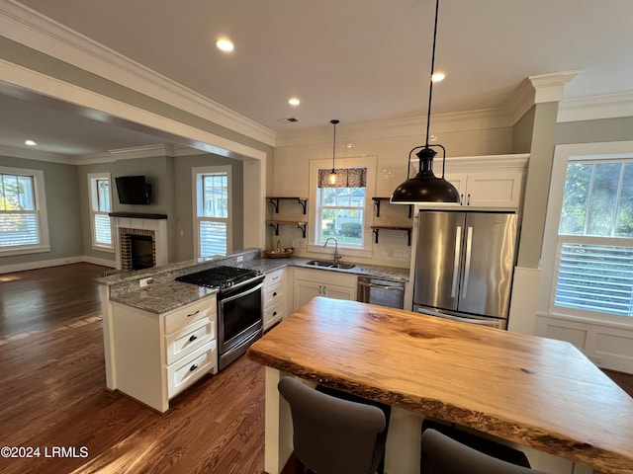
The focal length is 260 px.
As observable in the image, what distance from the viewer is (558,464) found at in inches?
47.3

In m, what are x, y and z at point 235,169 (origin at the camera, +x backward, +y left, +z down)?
(-4.51, 1.41, -1.19)

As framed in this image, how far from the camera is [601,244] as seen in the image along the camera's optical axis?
2.69m

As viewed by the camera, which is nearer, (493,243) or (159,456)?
(159,456)

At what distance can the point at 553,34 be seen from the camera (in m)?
1.70

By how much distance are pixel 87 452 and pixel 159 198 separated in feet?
14.9

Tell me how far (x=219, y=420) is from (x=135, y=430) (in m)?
0.57

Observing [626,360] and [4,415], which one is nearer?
[4,415]

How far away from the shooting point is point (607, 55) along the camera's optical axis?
1.93 metres

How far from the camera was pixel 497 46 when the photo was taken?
185 cm

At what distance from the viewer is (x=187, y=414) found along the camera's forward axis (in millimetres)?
2045

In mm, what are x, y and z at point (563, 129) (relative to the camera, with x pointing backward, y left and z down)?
(-2717, -2604, -1132)

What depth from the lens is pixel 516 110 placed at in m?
2.76

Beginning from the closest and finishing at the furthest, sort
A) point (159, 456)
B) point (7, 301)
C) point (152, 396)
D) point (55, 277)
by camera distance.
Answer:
point (159, 456) → point (152, 396) → point (7, 301) → point (55, 277)

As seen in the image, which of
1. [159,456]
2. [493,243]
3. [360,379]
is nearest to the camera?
[360,379]

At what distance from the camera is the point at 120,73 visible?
210cm

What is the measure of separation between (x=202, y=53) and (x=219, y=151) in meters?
1.42

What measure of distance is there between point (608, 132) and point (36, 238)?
10179 millimetres

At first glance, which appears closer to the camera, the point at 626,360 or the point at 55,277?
the point at 626,360

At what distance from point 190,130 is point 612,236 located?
179 inches

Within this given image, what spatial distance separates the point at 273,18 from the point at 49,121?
4.17m

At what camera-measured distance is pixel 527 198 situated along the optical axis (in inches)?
95.4

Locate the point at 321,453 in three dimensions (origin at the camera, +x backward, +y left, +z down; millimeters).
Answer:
(-1156, -24, 975)
